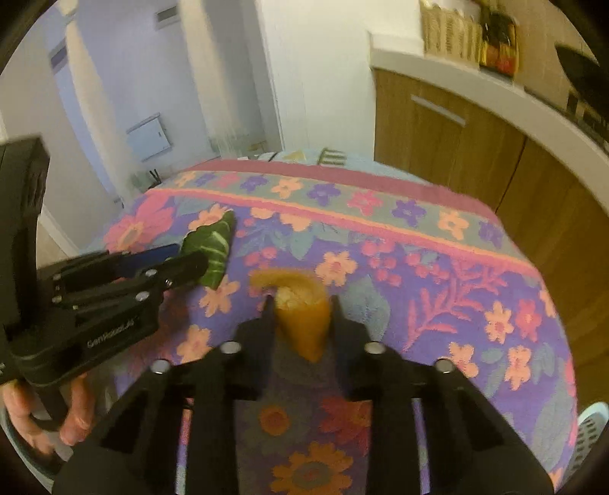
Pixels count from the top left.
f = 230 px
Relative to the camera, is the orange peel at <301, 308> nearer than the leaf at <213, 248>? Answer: Yes
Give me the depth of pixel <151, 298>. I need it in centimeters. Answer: Approximately 9.7 cm
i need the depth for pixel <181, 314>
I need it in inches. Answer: Approximately 5.9 in
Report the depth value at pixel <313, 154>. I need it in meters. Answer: Approximately 0.256 m
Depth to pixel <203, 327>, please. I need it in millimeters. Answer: Approximately 141 mm
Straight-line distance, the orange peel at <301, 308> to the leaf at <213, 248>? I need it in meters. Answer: Approximately 0.090 m
